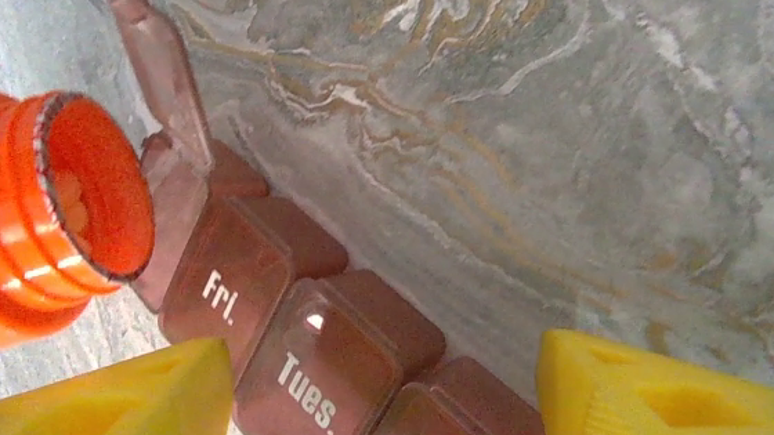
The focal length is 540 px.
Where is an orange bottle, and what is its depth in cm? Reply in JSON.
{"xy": [42, 203], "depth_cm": 9.1}
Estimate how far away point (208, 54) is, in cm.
15.3
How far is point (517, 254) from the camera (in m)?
0.105
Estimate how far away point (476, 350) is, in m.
0.109
